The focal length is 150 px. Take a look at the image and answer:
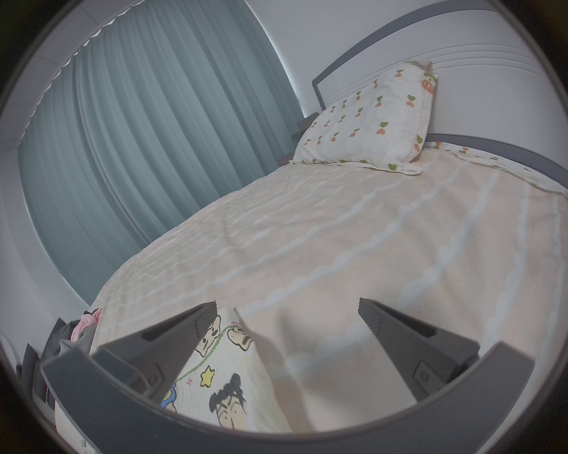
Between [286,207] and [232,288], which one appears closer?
[232,288]

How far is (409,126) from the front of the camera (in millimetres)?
267

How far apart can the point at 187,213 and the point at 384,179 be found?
1310 mm

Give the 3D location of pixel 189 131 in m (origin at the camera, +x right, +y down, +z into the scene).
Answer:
(-0.696, -0.717, 0.915)

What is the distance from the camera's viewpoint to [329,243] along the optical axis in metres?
0.200

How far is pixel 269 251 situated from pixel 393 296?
177mm

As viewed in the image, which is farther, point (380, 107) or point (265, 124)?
point (265, 124)

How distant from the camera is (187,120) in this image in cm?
87.7

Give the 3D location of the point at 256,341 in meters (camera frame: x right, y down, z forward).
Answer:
(-0.026, 0.109, 0.125)

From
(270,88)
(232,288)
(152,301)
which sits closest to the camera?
(232,288)

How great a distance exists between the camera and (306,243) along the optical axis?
22.0cm

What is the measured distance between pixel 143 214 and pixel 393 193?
5.077 ft

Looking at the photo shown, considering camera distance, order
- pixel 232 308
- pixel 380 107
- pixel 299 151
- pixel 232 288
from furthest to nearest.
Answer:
pixel 299 151 → pixel 380 107 → pixel 232 288 → pixel 232 308

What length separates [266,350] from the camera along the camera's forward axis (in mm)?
114

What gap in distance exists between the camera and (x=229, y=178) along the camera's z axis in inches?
45.33

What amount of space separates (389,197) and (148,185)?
1.451 m

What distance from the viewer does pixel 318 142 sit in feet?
1.944

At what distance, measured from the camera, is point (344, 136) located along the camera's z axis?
1.456ft

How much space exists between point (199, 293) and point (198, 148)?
1.156 metres

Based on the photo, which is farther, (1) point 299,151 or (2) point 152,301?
(1) point 299,151

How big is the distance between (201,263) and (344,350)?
310mm

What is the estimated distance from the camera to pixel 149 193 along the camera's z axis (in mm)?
961

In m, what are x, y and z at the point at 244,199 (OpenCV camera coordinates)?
(-0.155, -0.110, 0.605)
